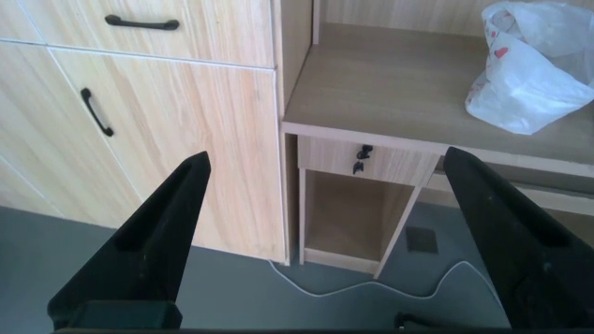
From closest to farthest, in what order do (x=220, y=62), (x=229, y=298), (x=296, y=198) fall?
1. (x=220, y=62)
2. (x=296, y=198)
3. (x=229, y=298)

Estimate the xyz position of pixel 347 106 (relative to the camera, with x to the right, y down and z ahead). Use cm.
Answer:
(10.4, -12.7, 64.7)

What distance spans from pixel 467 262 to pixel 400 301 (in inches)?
11.92

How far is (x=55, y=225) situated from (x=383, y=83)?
1.291 meters

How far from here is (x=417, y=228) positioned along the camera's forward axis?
3.922ft

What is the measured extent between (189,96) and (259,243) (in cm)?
54.7

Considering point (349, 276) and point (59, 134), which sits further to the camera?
point (349, 276)

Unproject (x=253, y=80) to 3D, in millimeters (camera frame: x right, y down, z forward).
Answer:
(-79, -154, 555)

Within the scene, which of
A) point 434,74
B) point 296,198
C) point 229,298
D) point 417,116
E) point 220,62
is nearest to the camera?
point 220,62

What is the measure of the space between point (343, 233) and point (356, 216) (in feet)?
0.279

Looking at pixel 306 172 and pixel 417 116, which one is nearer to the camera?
pixel 417 116

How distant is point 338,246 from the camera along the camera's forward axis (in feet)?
3.435

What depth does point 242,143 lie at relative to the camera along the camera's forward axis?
0.673m

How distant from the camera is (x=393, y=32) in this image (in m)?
0.853

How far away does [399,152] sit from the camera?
625 mm

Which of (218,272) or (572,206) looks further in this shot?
(218,272)

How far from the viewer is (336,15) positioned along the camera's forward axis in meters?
0.869

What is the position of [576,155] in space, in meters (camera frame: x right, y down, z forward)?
(0.510, -0.021, 0.560)

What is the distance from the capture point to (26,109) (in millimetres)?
723

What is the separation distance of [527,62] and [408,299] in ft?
2.670

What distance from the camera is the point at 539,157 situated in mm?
556

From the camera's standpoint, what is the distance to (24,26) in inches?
22.04

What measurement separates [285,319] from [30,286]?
2.856 ft
